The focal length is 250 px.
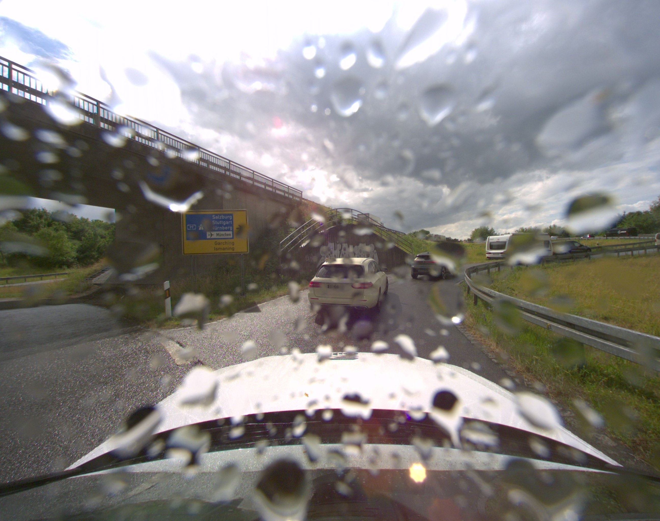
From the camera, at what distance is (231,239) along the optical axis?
10.1m

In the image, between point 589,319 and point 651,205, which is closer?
point 589,319

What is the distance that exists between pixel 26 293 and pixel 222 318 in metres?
20.1

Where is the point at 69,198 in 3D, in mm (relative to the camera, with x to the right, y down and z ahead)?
(-15763, -3543, 14710)

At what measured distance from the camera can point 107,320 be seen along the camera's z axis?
7.05m

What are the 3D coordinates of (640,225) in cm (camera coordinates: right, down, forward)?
(7634, -841, 6159)

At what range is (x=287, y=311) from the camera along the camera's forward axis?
7.06 meters

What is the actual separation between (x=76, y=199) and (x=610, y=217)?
11492 cm

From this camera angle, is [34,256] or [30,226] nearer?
[34,256]

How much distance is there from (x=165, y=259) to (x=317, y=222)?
35.9 feet

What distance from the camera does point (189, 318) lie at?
6.38 metres

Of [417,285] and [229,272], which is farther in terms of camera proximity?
[229,272]

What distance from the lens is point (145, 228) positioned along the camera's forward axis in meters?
18.0

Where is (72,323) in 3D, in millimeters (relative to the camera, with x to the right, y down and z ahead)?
(-7033, 1719, 6616)

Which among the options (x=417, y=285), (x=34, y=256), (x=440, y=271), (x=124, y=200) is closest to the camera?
(x=417, y=285)

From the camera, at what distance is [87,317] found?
762 cm

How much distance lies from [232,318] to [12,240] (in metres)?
64.7

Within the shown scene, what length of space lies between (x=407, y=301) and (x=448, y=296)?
5.93 feet

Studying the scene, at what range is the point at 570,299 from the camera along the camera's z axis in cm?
782

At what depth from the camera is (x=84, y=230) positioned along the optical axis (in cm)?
5800

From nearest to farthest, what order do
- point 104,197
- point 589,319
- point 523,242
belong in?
point 589,319
point 104,197
point 523,242

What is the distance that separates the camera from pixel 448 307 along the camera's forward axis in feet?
23.1

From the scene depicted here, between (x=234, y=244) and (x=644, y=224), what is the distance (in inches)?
3749
